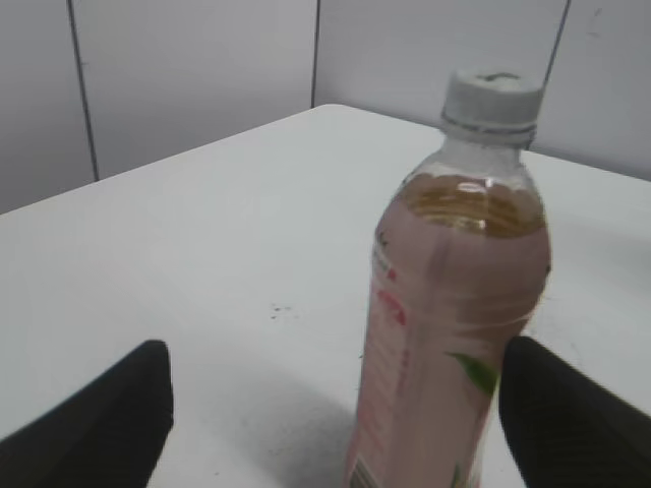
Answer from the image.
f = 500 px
Operator: Give a pixel on the bottle, and its distance along the optical axis in centimeters.
Robot: x=448, y=337, 15.9 cm
